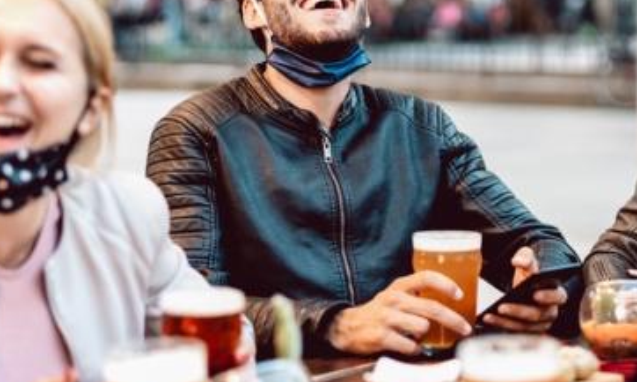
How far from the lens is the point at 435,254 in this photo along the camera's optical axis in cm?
356

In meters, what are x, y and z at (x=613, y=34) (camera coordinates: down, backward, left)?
(-1.87, -20.96, -3.52)

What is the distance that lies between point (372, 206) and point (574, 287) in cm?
54

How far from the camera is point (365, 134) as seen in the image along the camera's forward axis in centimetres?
429

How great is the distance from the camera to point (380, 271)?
13.8 ft

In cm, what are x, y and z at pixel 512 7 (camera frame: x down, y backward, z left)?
(-285, -2742, -303)

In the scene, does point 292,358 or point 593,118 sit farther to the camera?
point 593,118

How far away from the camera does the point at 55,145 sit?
9.11ft

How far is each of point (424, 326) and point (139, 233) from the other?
71 cm

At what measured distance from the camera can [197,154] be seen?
4.14 m

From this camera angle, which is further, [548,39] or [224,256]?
[548,39]

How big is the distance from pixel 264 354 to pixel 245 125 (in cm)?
67

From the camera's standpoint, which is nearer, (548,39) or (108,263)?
(108,263)

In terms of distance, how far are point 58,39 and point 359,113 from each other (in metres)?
1.61

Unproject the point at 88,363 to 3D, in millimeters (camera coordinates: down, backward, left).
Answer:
(279, -2862, 371)

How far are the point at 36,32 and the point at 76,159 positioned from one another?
0.25 m

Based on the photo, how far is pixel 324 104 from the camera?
4232 mm

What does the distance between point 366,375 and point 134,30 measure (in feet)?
74.5

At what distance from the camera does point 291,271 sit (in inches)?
162

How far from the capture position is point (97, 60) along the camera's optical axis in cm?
284

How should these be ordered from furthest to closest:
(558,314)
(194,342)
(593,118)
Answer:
(593,118), (558,314), (194,342)

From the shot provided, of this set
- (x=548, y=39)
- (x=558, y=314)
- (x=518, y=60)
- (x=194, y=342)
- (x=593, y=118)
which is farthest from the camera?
(x=548, y=39)

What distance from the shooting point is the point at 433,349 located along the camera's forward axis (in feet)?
11.5
